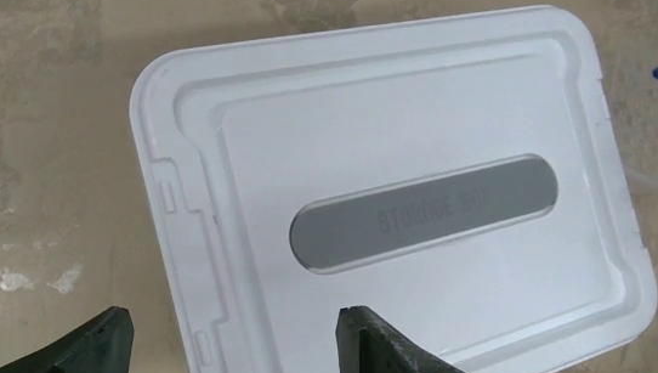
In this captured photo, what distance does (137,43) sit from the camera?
0.397 meters

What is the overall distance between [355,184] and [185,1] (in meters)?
0.239

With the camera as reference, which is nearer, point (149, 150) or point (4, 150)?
point (149, 150)

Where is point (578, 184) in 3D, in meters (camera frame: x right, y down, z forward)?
(0.151, -0.001, 0.338)

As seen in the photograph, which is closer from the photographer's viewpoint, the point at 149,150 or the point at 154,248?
the point at 149,150

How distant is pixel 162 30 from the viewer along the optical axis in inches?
15.99

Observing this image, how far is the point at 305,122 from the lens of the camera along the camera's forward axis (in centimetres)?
27.2

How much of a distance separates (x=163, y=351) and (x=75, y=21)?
0.256m

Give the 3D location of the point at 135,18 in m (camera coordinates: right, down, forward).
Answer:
(-0.150, -0.129, 0.399)

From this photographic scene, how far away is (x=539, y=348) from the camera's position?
0.991 feet

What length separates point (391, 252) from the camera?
0.280m

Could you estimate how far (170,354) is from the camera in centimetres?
37.1

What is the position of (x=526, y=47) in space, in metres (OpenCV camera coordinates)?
(0.118, -0.083, 0.338)

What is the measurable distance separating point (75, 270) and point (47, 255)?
22 millimetres

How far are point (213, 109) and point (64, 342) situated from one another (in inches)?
6.60

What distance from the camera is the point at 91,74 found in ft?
1.244

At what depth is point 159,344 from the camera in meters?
0.369

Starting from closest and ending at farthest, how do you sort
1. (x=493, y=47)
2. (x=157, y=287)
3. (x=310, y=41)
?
(x=310, y=41) → (x=493, y=47) → (x=157, y=287)

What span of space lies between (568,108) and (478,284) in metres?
0.129

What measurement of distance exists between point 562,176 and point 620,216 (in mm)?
45

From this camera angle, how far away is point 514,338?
11.81 inches

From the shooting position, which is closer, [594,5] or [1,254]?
[1,254]

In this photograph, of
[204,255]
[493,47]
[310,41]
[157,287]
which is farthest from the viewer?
[157,287]
